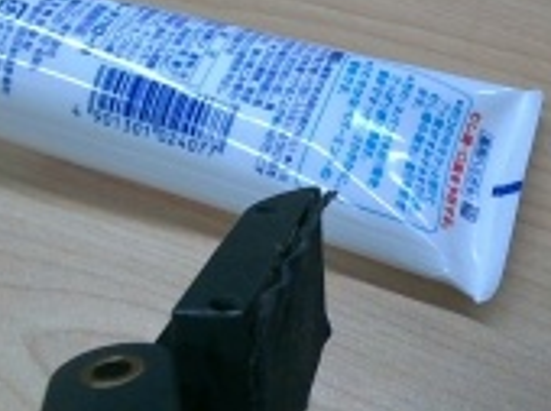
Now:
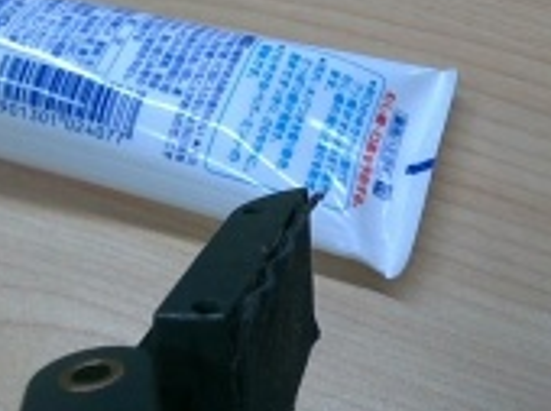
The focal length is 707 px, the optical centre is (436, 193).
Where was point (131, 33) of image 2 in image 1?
[223, 46]
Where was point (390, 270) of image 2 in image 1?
[480, 294]
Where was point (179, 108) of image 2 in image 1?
[271, 123]
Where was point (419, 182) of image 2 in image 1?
[506, 205]
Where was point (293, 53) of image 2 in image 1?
[381, 70]
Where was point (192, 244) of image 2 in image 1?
hidden
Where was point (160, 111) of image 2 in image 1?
[252, 126]
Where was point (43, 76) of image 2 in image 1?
[138, 87]
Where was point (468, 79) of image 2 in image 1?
out of view
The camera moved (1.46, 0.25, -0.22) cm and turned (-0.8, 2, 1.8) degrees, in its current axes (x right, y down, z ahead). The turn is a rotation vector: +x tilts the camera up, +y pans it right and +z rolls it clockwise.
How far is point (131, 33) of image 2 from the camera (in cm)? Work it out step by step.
Same point in image 1: (223, 46)
Lens distortion: small
Without the rotation = (223, 46) rotated by (0.8, -2, -1.8) degrees = (190, 41)
Disparity in x = 190 - 131 = 59 px
Pixels from centre = 190 - 436 = -246 px
Depth = (focal length * move right - pixels from centre * move ahead) / disparity = (707 * 1.46 - (-246) * (-0.22)) / 59 = (1032.22 - 54.12) / 59 = 978.1 / 59 = 16.6 cm
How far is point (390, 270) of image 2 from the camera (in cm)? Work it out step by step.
Same point in image 1: (480, 294)
Lens distortion: small
Without the rotation = (480, 294) rotated by (0.8, -2, -1.8) degrees = (458, 283)
Disparity in x = 458 - 390 = 68 px
Pixels from centre = 458 - 436 = 22 px
Depth = (focal length * move right - pixels from centre * move ahead) / disparity = (707 * 1.46 - 22 * (-0.22)) / 68 = (1032.22 - (-4.84)) / 68 = 1037.06 / 68 = 15.3 cm
